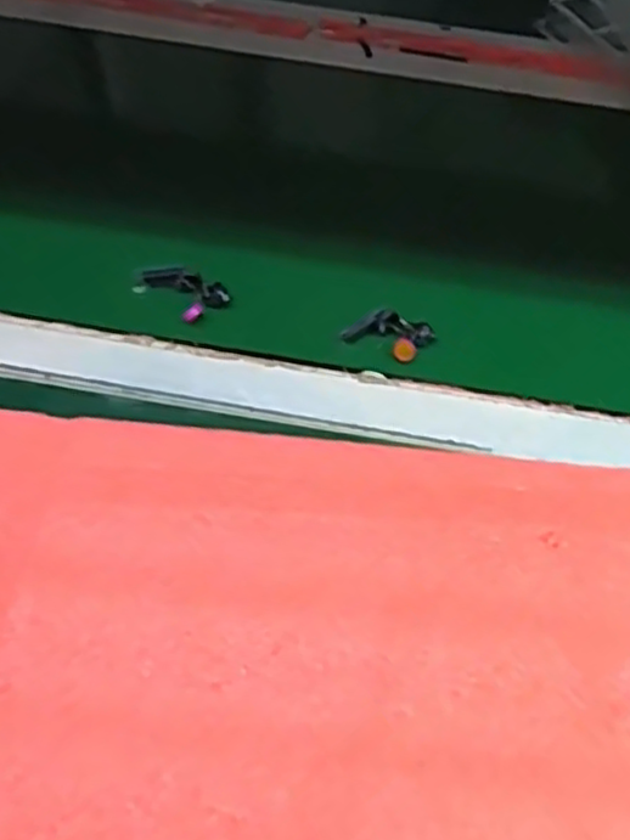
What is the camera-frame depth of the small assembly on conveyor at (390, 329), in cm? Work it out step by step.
Edges: (340, 335), (436, 336)
Physical size across the view ≈ 5.8 cm
Size in pixels = √((436 - 340)² + (336 - 335)²) = 96 px
Focal length ≈ 860 px
Distance from the camera = focal length × physical size / size in pixels = 860 × 5.8 / 96 = 52.0 cm
